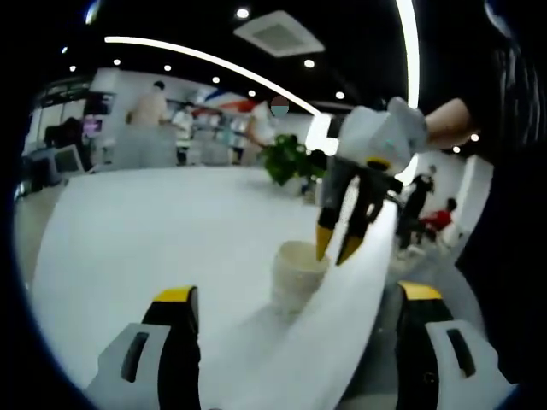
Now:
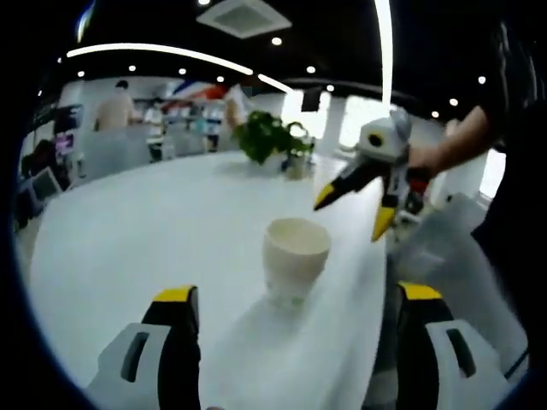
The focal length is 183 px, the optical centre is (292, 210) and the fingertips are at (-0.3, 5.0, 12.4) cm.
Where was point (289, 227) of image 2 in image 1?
[299, 249]
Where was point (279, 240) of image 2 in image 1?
[288, 258]
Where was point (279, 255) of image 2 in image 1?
[285, 271]
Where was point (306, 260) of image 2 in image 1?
[306, 277]
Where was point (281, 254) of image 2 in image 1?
[287, 270]
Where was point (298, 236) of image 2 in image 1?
[305, 257]
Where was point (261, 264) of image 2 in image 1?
[268, 277]
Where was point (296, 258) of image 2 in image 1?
[299, 275]
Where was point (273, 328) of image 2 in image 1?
[272, 331]
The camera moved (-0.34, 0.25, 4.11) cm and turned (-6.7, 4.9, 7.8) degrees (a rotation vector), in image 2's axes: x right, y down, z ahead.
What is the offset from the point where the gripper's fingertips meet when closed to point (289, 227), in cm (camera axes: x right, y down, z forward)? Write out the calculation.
Same point in image 1: (299, 249)
Lens distortion: small
Without the rotation = (299, 249) rotated by (6.7, -4.9, -7.8) degrees = (287, 227)
Disparity in x = 287 − 289 = -2 px, too small to triangulate
Depth ≈ 21.2 cm
Right of the camera = (x − centre x) × depth / focal length = (289 − 292) × 21.2 / 183 = -0.3 cm
Down from the camera = (y − centre y) × depth / focal length = (227 − 210) × 21.2 / 183 = 2.0 cm
From the fingertips = (right, down, depth) − fingertips = (-0.3, 2.0, 21.2) − (-0.3, 5.0, 12.4) = (0.0, -3.0, 8.8) cm
Between the fingers? no
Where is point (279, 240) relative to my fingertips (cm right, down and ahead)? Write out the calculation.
Same point in image 1: (288, 258)
Lens distortion: small
Without the rotation = (288, 258) rotated by (6.7, -4.9, -7.8) degrees = (278, 237)
Disparity in y = 237 − 240 = -3 px, too small to triangulate
Depth ≈ 19.3 cm
Right of the camera = (x − centre x) × depth / focal length = (279 − 292) × 19.3 / 183 = -1.4 cm
Down from the camera = (y − centre y) × depth / focal length = (240 − 210) × 19.3 / 183 = 3.2 cm
From the fingertips = (right, down, depth) − fingertips = (-1.4, 3.2, 19.3) − (-0.3, 5.0, 12.4) = (-1.1, -1.8, 6.9) cm
Between the fingers? no
